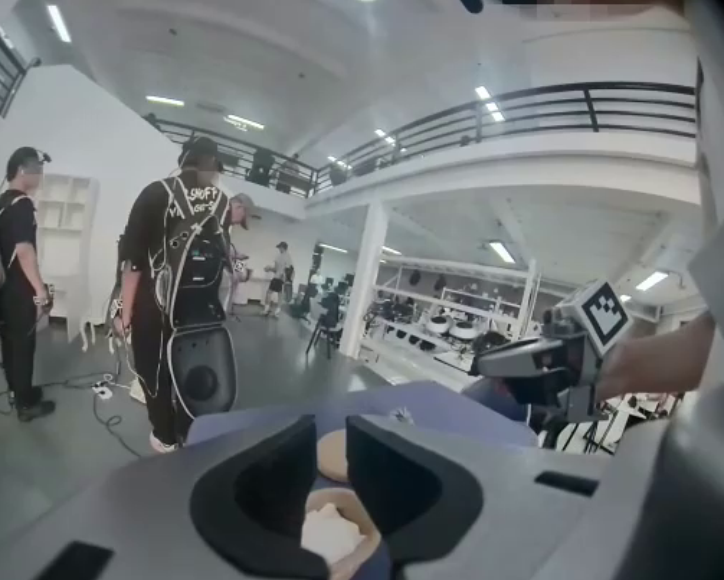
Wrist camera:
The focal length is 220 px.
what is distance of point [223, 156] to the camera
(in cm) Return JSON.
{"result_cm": 375.4}
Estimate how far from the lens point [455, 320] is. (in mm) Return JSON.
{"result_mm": 2510}
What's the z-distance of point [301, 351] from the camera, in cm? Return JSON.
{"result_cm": 308.8}
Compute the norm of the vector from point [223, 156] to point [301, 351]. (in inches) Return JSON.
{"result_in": 173.8}
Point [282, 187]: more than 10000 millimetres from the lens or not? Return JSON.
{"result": false}
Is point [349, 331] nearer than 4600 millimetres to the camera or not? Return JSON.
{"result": true}
